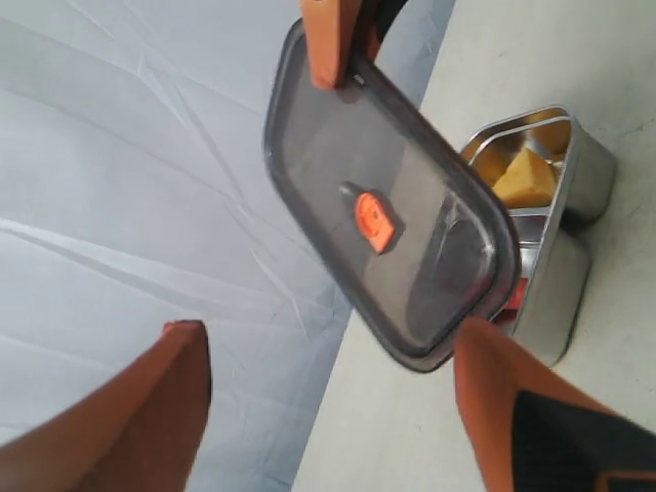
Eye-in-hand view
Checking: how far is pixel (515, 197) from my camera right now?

It's about 18.3 inches away.

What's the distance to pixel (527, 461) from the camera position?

Close to 3.2 inches.

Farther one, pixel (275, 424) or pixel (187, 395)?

Pixel (275, 424) sits farther back.

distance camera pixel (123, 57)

Estimated at 27.2 inches.

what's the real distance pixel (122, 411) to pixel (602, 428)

2.8 inches or so.

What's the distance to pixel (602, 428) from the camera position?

The camera is 2.9 inches from pixel (602, 428).

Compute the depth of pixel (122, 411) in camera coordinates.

Its depth is about 3.1 inches.

